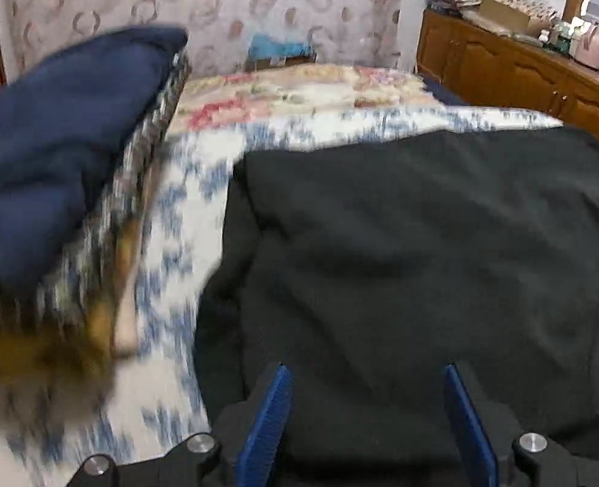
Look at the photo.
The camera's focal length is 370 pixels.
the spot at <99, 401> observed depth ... 155mm
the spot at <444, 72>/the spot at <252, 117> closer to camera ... the spot at <252, 117>
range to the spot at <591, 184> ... 290mm
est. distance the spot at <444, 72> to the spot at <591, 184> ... 1924mm
